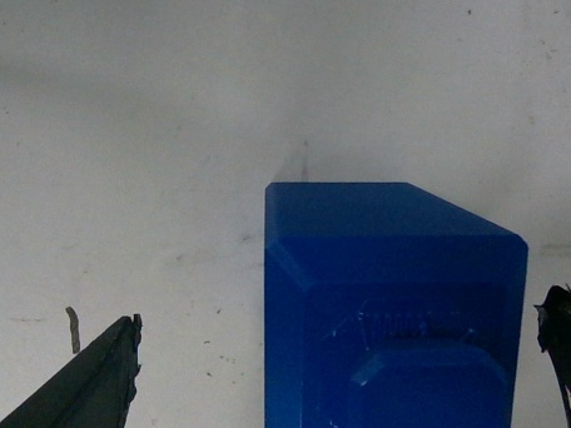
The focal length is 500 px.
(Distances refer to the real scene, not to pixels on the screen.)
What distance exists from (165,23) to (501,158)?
10.8 centimetres

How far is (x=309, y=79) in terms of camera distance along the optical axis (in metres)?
0.146

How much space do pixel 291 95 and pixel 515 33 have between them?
70 mm

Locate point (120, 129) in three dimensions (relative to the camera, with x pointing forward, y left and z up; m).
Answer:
(0.145, 0.048, 0.025)

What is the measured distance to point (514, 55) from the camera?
5.87 inches

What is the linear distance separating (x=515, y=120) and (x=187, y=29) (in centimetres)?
10.2

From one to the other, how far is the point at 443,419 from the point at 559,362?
41 mm

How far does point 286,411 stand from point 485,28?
0.404ft

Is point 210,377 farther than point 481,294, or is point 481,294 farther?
point 210,377

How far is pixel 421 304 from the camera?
81mm

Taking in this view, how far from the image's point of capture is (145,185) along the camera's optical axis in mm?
148

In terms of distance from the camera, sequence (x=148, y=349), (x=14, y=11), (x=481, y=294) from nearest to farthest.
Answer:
(x=481, y=294) → (x=14, y=11) → (x=148, y=349)

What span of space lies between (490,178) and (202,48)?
0.314 ft

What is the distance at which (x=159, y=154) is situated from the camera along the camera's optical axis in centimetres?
14.7

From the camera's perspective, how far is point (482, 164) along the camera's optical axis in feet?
0.505

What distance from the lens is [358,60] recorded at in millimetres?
146

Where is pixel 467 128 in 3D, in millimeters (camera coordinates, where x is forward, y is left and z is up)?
(152, -55, 26)

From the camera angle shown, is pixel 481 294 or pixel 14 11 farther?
pixel 14 11

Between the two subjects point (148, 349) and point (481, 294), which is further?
point (148, 349)

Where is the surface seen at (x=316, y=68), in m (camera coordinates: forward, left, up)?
(0.145, -0.009, 0.043)

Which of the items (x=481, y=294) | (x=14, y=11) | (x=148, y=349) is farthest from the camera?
(x=148, y=349)

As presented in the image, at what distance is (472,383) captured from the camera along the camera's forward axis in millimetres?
72

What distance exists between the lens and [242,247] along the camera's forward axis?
154 millimetres
